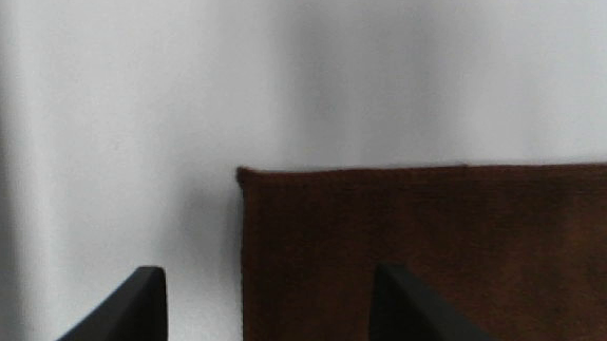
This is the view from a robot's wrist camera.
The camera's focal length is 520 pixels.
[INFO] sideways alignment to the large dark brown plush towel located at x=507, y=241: Right by 7.9 cm.
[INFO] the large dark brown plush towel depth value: 17.2 cm.
